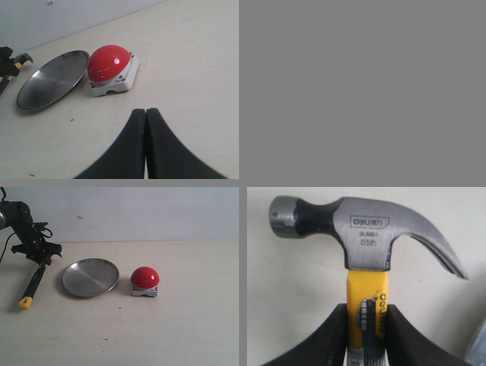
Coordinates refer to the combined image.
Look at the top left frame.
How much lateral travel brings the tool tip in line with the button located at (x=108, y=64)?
Left by 6.3 cm
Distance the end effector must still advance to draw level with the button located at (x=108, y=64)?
About 28.1 cm
